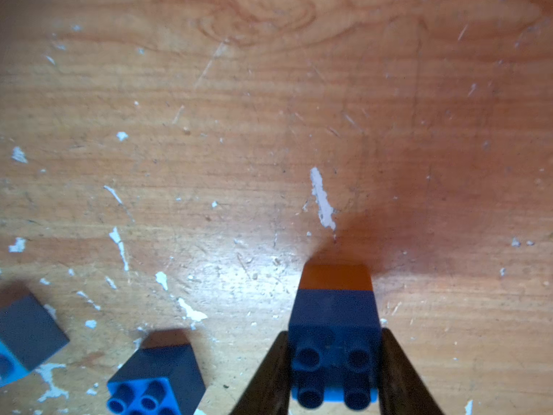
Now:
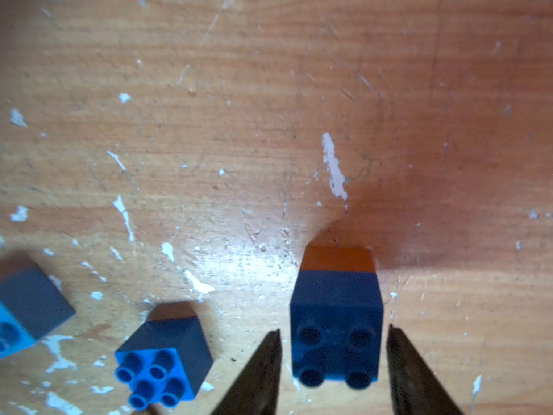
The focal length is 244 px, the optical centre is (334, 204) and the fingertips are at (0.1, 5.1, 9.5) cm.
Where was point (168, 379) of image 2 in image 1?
[160, 409]
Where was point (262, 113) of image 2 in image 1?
[253, 149]
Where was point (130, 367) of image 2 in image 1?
[122, 398]
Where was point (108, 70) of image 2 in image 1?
[107, 111]
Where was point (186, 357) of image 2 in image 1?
[179, 385]
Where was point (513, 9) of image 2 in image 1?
[486, 55]
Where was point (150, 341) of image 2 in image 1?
[142, 369]
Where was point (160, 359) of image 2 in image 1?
[151, 390]
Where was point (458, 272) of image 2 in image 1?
[445, 298]
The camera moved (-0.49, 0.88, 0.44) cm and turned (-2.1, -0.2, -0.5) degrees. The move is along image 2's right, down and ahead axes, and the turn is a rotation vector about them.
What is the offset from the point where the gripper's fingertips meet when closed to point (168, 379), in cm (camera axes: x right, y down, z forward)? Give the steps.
Match in image 1: (160, 409)
Lens distortion: small, but non-square pixels can throw off triangulation
Depth by eye ≈ 12.0 cm
Right of the camera ≈ -8.2 cm
Down from the camera ≈ 8.1 cm
From the fingertips = (right, down, depth) - fingertips = (-8.2, 8.1, 12.0) - (0.1, 5.1, 9.5) = (-8.3, 3.0, 2.5) cm
Between the fingers? no
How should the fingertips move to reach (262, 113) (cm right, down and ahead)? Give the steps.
Match in image 1: (253, 149)
Lens distortion: small
Without the rotation = (253, 149) rotated by (2.1, 0.2, 0.5) degrees = (254, 139)
Disparity in y = 139 - 113 = 26 px
Pixels from centre = 139 - 204 = -65 px
Depth = (focal length · move down - pixels from centre · move ahead) / disparity = (244 · 0.88 - (-65) · 0.44) / 26 = (214.72 - (-28.6)) / 26 = 243.32 / 26 = 9.4 cm
Right of the camera ≈ -2.8 cm
Down from the camera ≈ -3.3 cm
From the fingertips = (right, down, depth) - fingertips = (-2.8, -3.3, 9.4) - (0.1, 5.1, 9.5) = (-2.9, -8.4, -0.1) cm
Between the fingers? no
